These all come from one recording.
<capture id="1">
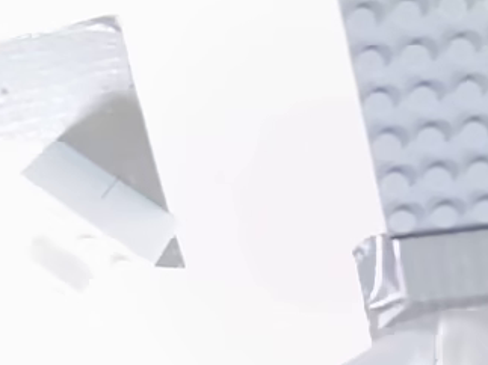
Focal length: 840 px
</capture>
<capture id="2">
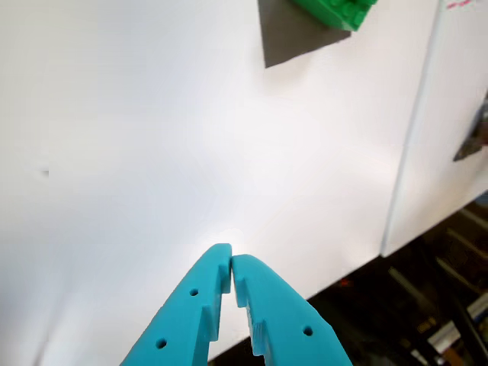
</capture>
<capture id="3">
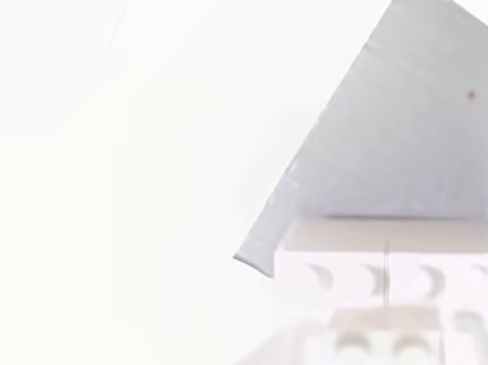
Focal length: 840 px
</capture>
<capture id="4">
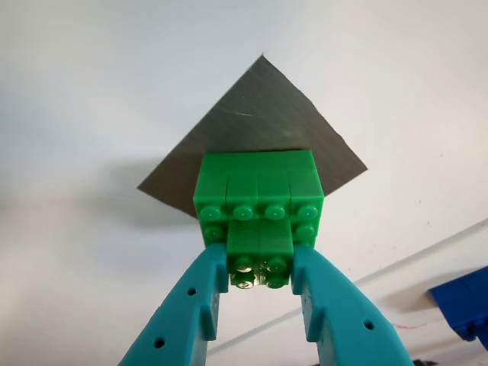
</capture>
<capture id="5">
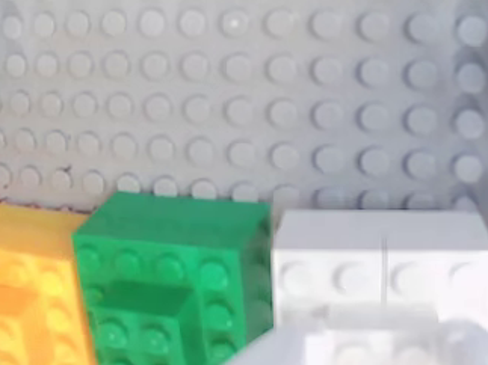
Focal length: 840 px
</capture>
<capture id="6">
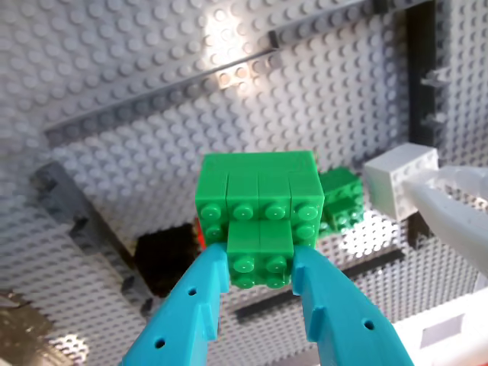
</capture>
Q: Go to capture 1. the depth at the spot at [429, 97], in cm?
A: Approximately 14.7 centimeters.
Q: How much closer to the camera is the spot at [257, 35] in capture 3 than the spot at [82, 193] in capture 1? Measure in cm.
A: 2.7 centimeters.
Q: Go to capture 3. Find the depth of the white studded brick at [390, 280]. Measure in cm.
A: Approximately 11.6 centimeters.
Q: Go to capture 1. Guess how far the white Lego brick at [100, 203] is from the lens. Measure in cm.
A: Approximately 16.4 centimeters.
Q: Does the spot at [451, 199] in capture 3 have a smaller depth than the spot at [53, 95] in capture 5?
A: Yes.
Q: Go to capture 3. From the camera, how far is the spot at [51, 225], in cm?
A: Approximately 16.0 centimeters.
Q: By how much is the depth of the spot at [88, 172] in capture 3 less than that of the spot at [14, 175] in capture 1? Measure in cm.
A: 2.4 centimeters.
